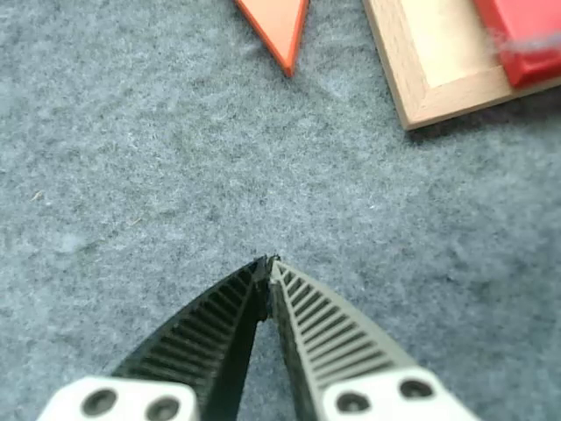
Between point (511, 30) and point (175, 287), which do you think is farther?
point (175, 287)

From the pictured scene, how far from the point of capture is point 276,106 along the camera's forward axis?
139mm

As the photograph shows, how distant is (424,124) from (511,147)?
29mm

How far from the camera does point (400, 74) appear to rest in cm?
12.6

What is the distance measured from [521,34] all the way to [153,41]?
0.399ft

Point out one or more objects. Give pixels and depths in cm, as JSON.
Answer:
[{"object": "orange triangle", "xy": [276, 21], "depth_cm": 13.2}]

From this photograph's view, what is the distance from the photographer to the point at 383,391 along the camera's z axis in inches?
2.82

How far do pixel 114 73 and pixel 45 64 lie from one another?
0.029m

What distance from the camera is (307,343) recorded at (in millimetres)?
88

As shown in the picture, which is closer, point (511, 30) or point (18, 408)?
point (511, 30)

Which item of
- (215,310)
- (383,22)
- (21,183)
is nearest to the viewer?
(215,310)

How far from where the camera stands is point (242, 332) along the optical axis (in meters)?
0.099

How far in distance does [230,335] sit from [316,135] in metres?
0.074

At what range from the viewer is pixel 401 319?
124mm

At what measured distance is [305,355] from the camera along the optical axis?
3.32 inches

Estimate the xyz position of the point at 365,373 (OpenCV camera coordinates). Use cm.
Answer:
(1.7, 3.2, 7.9)

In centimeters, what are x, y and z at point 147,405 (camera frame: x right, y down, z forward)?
(-2.3, 3.4, 6.9)

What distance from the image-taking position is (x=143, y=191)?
14.3 centimetres
